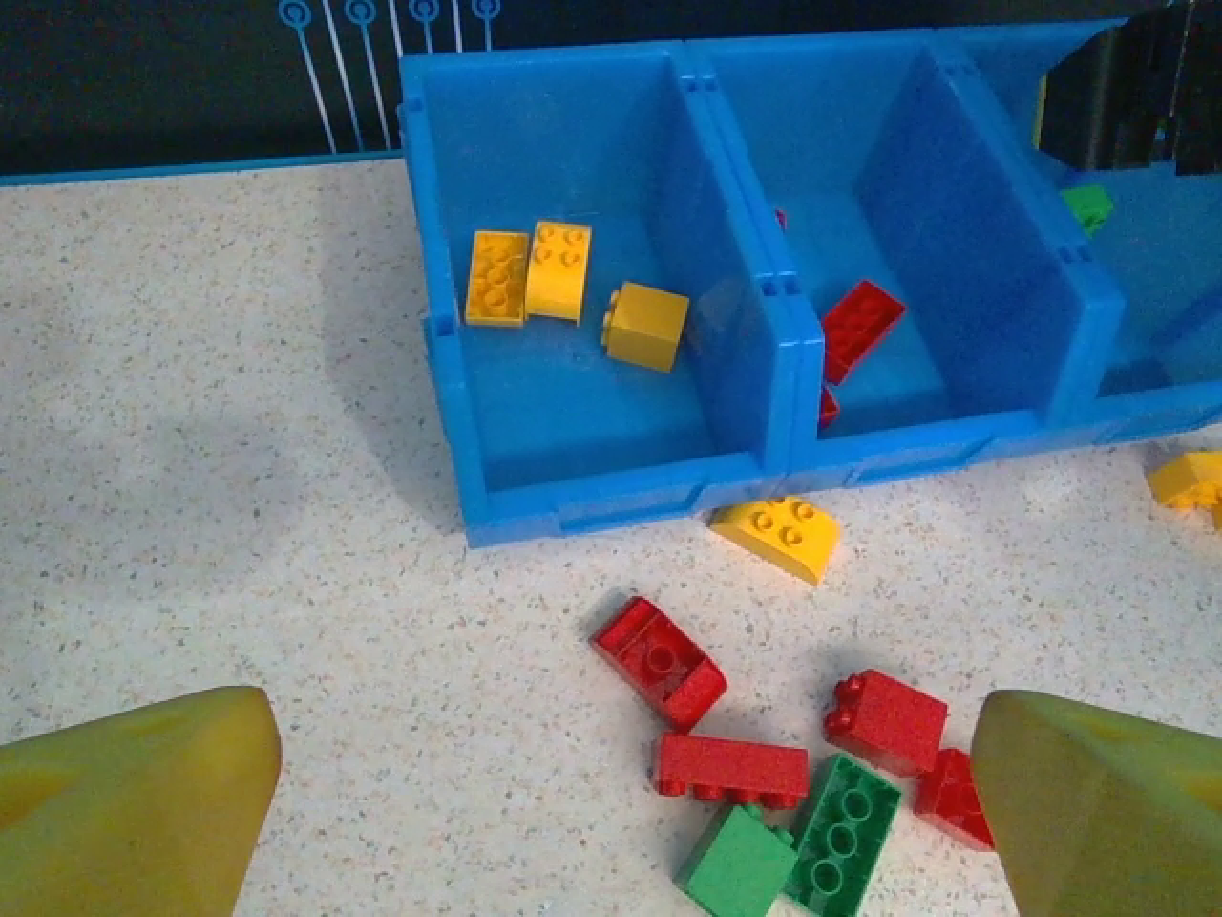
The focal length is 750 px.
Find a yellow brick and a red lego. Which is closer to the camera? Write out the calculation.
Yellow brick: at (562, 243), depth ≈ 42.0 cm
Red lego: at (673, 673), depth ≈ 34.8 cm
Compare the depths: 34.8 < 42.0
Closer to the camera: red lego
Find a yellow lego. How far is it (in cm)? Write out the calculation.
Position in the image: (795, 535)
Opposite edges: (739, 506), (830, 555)
Size in the image = √((830 - 739)² + (555 - 506)²) = 103 px
Physical size ≈ 5.2 cm
Depth = focal length × physical size / size in the image = 750 × 5.2 / 103 = 37.9 cm
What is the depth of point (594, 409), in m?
0.420
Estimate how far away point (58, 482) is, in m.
0.375
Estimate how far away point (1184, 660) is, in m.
0.385
